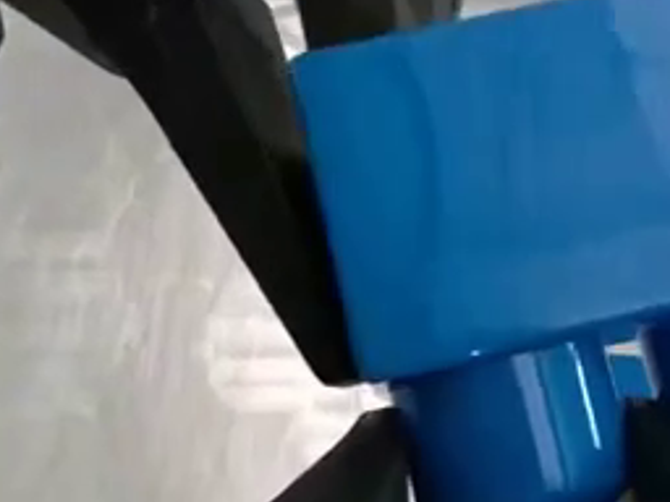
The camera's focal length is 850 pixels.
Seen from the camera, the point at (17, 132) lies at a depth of 37.5 cm.
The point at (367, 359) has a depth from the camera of 9.1 cm.
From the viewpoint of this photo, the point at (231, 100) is 10.7 cm away.
